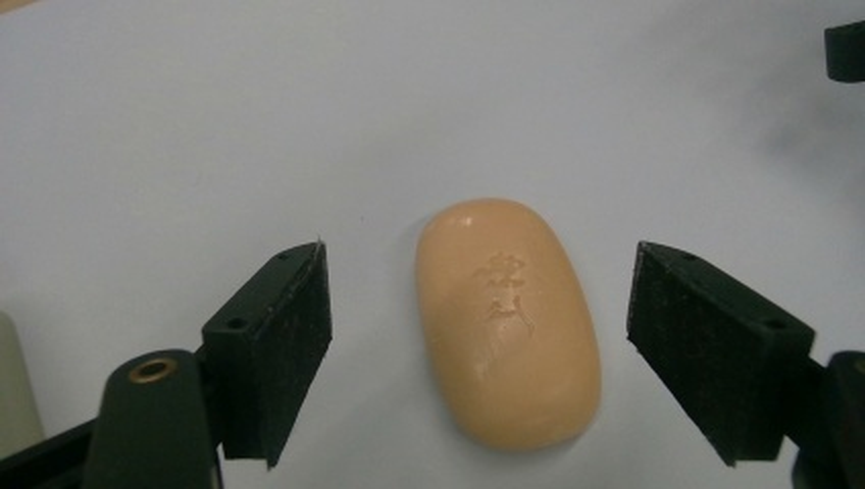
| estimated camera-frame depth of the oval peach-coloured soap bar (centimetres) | 14.1 |
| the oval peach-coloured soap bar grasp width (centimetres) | 5.6 |
